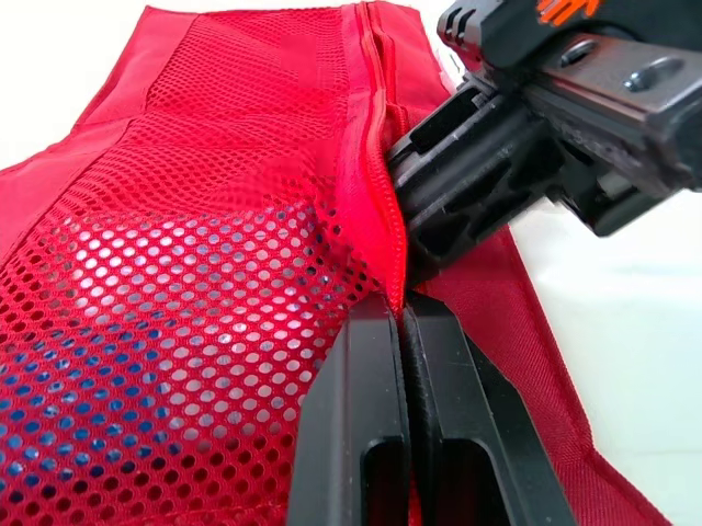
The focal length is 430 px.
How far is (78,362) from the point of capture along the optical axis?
9.5cm

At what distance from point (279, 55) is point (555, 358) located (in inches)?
7.11

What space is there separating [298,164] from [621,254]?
0.382 ft

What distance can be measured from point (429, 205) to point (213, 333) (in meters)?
0.059

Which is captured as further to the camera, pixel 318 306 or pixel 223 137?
pixel 223 137

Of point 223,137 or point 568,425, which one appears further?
point 223,137

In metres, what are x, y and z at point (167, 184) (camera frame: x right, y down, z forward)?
(-0.060, -0.025, 0.137)

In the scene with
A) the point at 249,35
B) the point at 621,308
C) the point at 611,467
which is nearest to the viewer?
the point at 611,467

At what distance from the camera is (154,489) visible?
0.269 feet

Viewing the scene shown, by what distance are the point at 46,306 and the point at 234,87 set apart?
0.126 meters

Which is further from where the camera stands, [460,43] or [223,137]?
[223,137]

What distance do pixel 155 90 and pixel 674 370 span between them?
0.224m

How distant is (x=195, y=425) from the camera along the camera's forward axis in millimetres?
89

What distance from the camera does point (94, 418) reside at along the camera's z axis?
0.088 meters

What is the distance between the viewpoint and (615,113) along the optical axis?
66mm

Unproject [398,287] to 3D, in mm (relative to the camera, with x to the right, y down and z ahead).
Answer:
(9, 5, 88)

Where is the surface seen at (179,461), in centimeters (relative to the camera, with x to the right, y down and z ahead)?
(-3.5, 4.0, 8.5)

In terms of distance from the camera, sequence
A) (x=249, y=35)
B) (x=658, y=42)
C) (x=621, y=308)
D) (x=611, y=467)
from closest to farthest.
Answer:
(x=658, y=42)
(x=611, y=467)
(x=621, y=308)
(x=249, y=35)

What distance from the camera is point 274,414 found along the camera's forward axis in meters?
0.092

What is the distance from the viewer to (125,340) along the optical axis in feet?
0.329

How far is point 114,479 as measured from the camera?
8.2 centimetres

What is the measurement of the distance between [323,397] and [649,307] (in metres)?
0.125

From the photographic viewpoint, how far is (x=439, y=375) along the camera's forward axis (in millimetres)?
63
